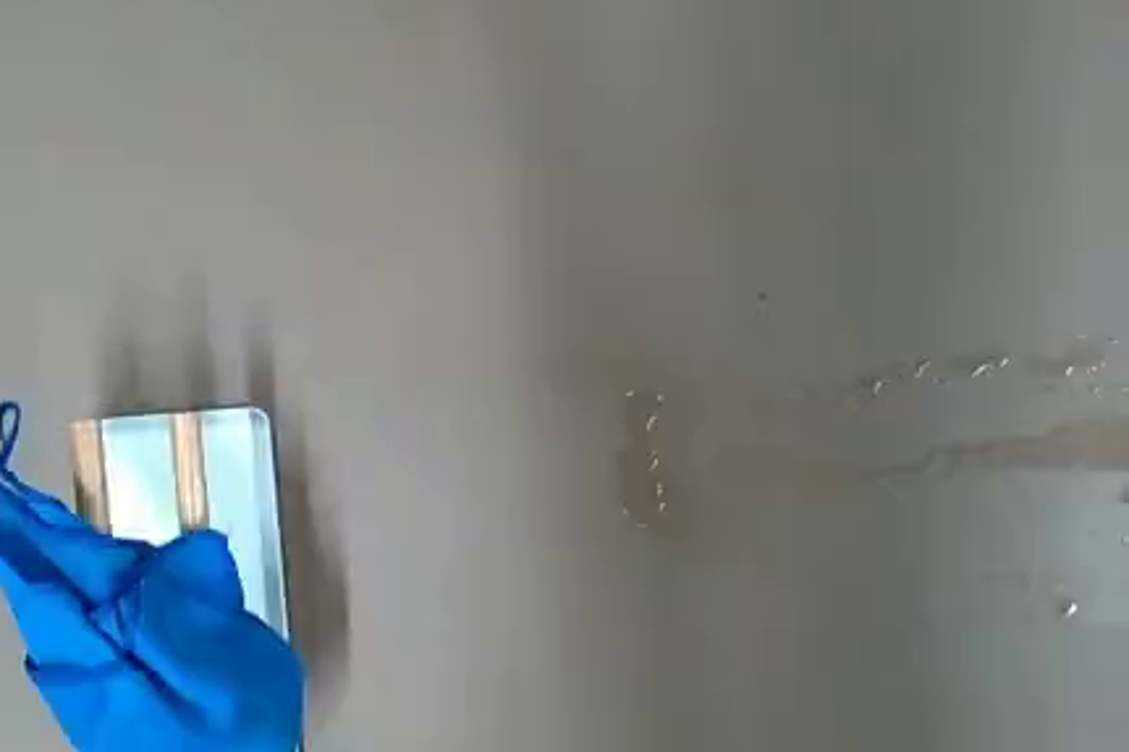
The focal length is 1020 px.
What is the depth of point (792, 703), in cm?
60.4
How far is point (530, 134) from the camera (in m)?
0.583
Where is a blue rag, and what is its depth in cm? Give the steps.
Position in the image: (168, 685)
Edge pixels: (27, 670), (225, 548)
Apparent span = √((225 − 27)² + (670 − 548)²) = 233 px
True span ≈ 10.2 cm
Distance = focal length × true span / apparent span = 1020 × 10.2 / 233 = 44.7 cm
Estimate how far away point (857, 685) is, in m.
0.604
